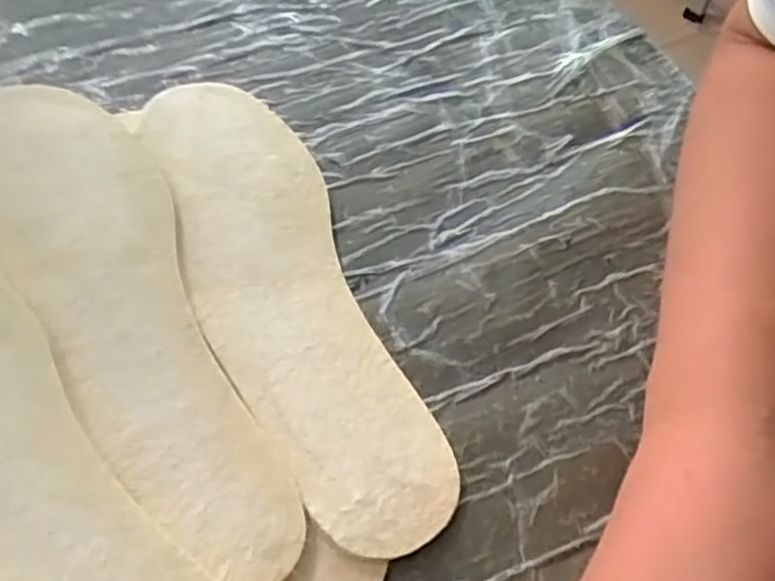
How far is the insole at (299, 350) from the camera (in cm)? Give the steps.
Opposite edges: (182, 84), (404, 555)
True size ≈ 24.2 cm
Size in pixels = √((404 - 182)² + (555 - 84)²) = 521 px
Focal length ≈ 720 px
Depth = focal length · true size / size in pixels = 720 · 24.2 / 521 = 33.4 cm
